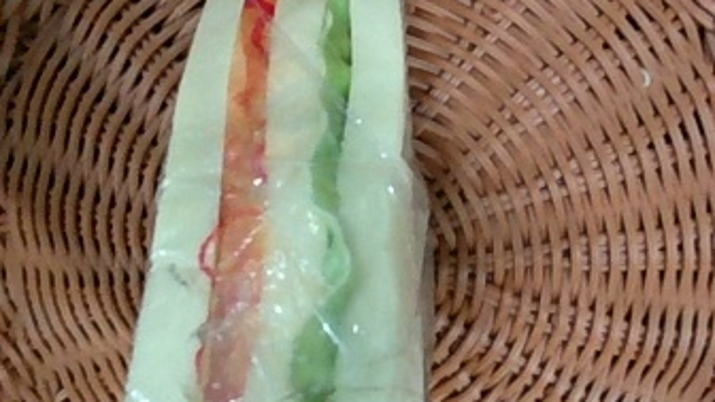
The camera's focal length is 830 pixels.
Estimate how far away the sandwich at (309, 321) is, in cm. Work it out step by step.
True size ≈ 5.3 cm
Edge pixels: (144, 296), (426, 339)
Size in the image = sqrt((426 - 144)^2 + (339 - 296)^2) = 285 px
Depth = focal length * true size / size in the image = 830 * 5.3 / 285 = 15.4 cm
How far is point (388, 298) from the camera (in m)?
0.154
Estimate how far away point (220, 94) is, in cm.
17.2
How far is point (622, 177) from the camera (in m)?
0.215
